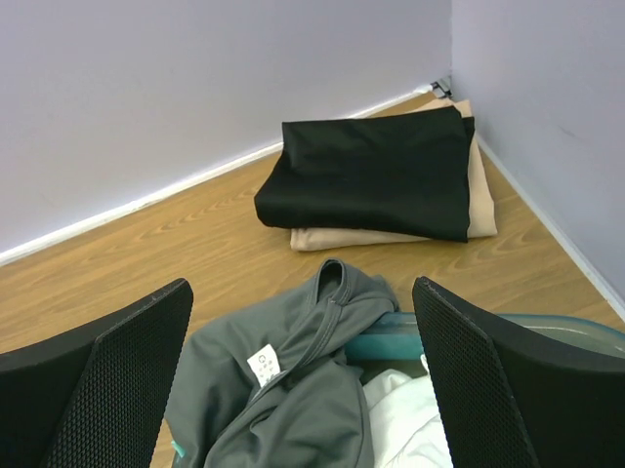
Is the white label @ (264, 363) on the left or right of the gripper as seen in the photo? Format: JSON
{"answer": "left"}
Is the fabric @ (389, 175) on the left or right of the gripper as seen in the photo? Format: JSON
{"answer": "right"}
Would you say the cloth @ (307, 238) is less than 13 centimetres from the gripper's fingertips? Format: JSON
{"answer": false}
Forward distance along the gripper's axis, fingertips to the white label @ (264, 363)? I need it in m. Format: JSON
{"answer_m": 0.043}
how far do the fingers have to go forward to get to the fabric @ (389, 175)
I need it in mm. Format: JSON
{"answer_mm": 263}
